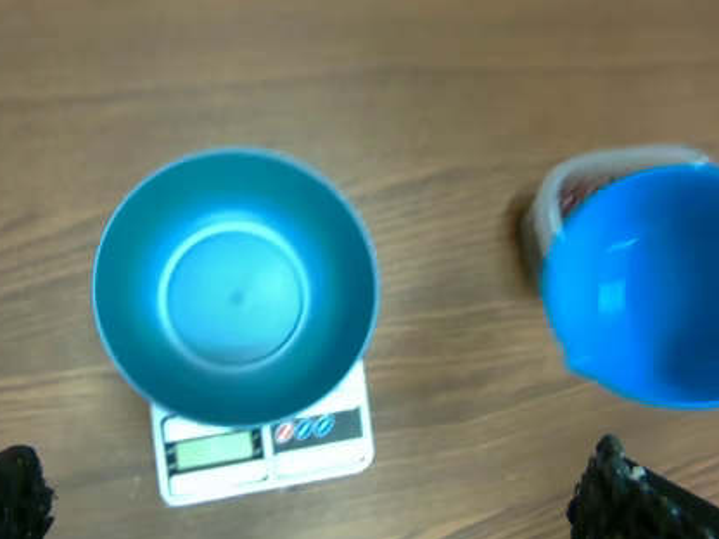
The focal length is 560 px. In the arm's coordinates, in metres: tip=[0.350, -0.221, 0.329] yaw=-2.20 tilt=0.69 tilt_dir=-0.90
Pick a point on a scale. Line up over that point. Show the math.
Scale: pixel (220, 462)
Going straight down, the gripper lands at: (231, 419)
Error right in the picture: about -0.002 m
Error up in the picture: about -0.033 m
Picture right, in the arm's axes = (cos(yaw), sin(yaw)) = (cos(-2.20), sin(-2.20)) = (-0.589, -0.808)
Picture up, in the arm's axes = (-sin(yaw), cos(yaw)) = (0.808, -0.589)
Move = error right * picture right + error up * picture up = -0.002 * (-0.589, -0.808) + (-0.033) * (0.808, -0.589) = (-0.025, 0.021) m
Goal = tip + move = (0.350, -0.221) + (-0.025, 0.021) = (0.325, -0.200) m
Length of the move = sqrt((-0.025)^2 + 0.021^2) = 0.033 m
Lined up before moving (within 0.02 m)? 0.033 >= 0.02, so no
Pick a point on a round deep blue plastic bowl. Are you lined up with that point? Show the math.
Round deep blue plastic bowl: pixel (235, 277)
Going straight down, the gripper lands at: (231, 419)
Error right in the picture: about 0.002 m
Error up in the picture: about 0.096 m
Picture right, in the arm's axes = (cos(yaw), sin(yaw)) = (cos(-2.20), sin(-2.20)) = (-0.589, -0.808)
Picture up, in the arm's axes = (-sin(yaw), cos(yaw)) = (0.808, -0.589)
Move = error right * picture right + error up * picture up = 0.002 * (-0.589, -0.808) + 0.096 * (0.808, -0.589) = (0.076, -0.058) m
Goal = tip + move = (0.350, -0.221) + (0.076, -0.058) = (0.426, -0.279) m
Length of the move = sqrt(0.076^2 + (-0.058)^2) = 0.096 m
Lined up (within 0.02 m)? 0.096 >= 0.02, so no
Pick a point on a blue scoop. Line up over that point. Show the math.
Blue scoop: pixel (692, 282)
Going straight down, the gripper lands at: (231, 419)
Error right in the picture: about 0.168 m
Error up in the picture: about 0.058 m
Picture right, in the arm's axes = (cos(yaw), sin(yaw)) = (cos(-2.20), sin(-2.20)) = (-0.589, -0.808)
Picture up, in the arm's axes = (-sin(yaw), cos(yaw)) = (0.808, -0.589)
Move = error right * picture right + error up * picture up = 0.168 * (-0.589, -0.808) + 0.058 * (0.808, -0.589) = (-0.052, -0.170) m
Goal = tip + move = (0.350, -0.221) + (-0.052, -0.170) = (0.298, -0.391) m
Length of the move = sqrt((-0.052)^2 + (-0.170)^2) = 0.178 m
Lined up before moving (within 0.02 m)? 0.178 >= 0.02, so no
